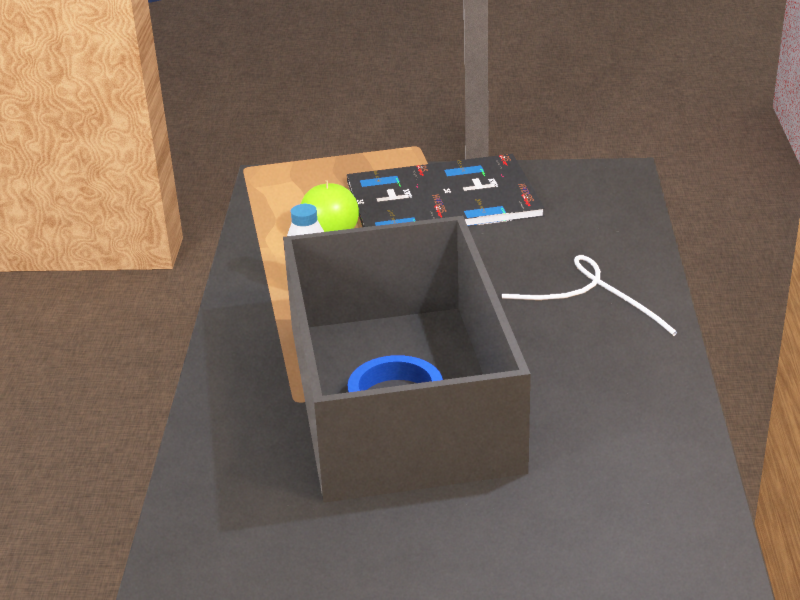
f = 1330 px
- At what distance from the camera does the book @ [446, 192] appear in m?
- 1.73 m
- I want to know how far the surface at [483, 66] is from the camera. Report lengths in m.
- 3.04 m
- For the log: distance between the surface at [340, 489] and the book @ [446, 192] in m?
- 0.59 m
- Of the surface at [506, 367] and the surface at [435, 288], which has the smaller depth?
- the surface at [506, 367]
